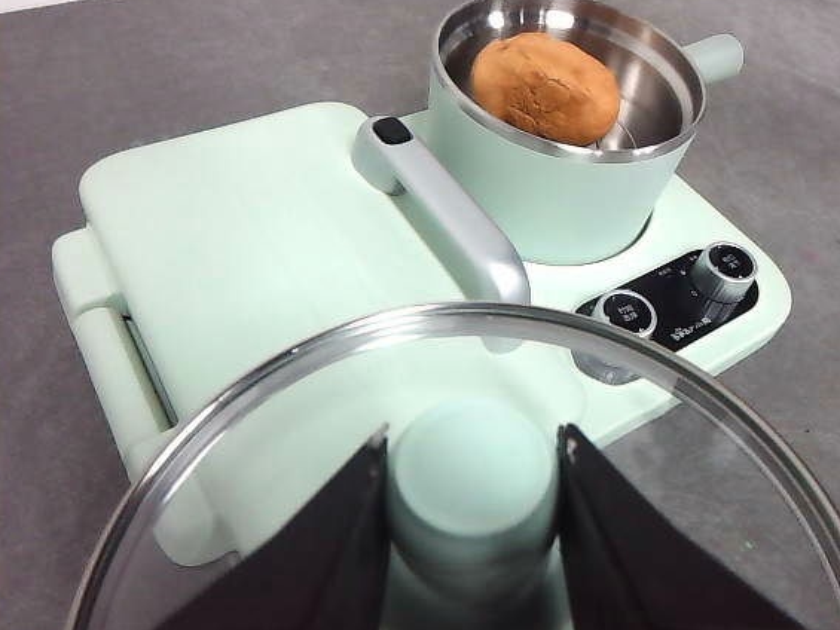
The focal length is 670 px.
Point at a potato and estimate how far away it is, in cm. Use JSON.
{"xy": [544, 86], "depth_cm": 37.3}
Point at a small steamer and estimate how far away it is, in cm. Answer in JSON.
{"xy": [559, 186], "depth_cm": 35.0}
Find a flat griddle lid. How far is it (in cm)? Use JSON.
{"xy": [226, 223], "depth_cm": 34.1}
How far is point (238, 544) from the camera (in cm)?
16.7
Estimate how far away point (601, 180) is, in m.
0.348
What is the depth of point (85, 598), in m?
0.138
